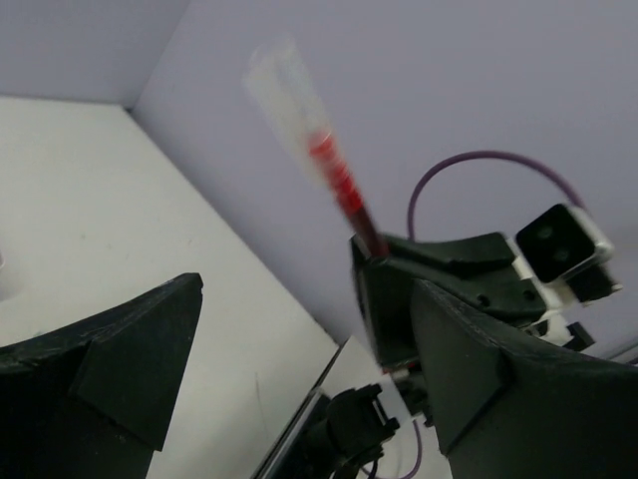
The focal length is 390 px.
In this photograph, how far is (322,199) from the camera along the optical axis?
0.765 m

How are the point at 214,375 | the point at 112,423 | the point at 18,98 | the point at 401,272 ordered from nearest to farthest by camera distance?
the point at 112,423
the point at 401,272
the point at 214,375
the point at 18,98

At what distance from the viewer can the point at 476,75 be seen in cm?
61.3

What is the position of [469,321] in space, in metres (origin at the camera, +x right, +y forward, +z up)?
(0.038, 0.098, -0.020)

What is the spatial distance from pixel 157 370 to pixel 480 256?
0.601ft

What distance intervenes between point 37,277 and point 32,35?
396 mm

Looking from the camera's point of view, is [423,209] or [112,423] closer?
[112,423]

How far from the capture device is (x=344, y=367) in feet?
2.433

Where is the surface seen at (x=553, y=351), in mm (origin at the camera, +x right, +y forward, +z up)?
(48, 79, -22)

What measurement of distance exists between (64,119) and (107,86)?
0.129m

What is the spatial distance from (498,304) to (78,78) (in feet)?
2.680

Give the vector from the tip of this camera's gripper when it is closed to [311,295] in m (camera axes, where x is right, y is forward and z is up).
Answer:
(-0.010, 0.680, -0.095)

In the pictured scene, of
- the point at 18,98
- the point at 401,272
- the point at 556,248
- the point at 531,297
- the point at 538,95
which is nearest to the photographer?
the point at 401,272

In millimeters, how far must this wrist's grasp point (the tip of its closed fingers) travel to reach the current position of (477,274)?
125

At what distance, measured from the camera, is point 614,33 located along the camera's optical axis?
0.536 metres

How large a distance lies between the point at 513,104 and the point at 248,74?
0.478 meters

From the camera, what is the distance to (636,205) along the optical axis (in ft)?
1.880

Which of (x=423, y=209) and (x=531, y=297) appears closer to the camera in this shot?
(x=531, y=297)

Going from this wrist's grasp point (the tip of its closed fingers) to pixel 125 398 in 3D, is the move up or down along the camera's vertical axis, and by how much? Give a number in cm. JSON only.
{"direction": "down", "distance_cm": 2.1}

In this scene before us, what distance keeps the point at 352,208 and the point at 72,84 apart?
31.08 inches

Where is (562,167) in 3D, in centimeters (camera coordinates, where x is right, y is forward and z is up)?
(37.6, 59.9, 11.7)

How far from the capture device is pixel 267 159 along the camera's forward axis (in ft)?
2.582

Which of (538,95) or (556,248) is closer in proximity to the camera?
(556,248)

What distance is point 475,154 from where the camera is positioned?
2.102ft

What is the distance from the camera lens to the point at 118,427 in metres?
0.091

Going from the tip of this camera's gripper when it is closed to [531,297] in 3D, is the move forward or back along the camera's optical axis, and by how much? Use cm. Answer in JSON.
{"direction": "forward", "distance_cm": 7.3}

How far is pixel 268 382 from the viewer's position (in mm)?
605
